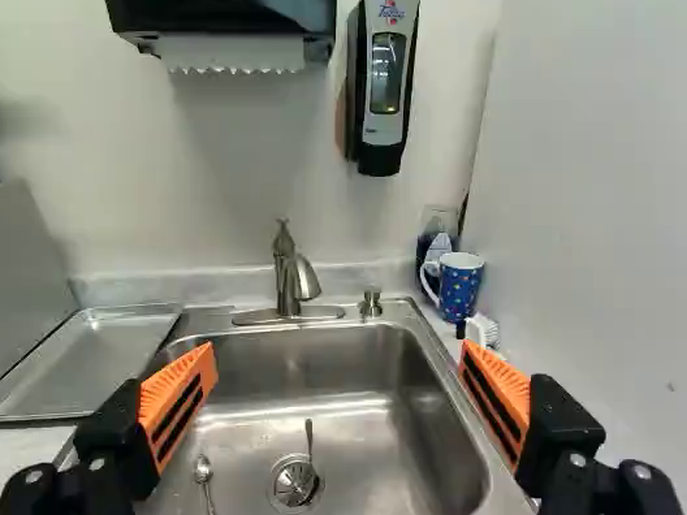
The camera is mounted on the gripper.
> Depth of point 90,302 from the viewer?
approximately 71.2 cm
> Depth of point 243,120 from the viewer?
approximately 65.7 cm
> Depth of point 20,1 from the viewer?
approximately 52.8 cm
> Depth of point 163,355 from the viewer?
approximately 59.7 cm
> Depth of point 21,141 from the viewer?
approximately 60.6 cm
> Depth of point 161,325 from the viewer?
approximately 67.4 cm
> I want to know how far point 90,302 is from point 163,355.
approximately 28.2 cm
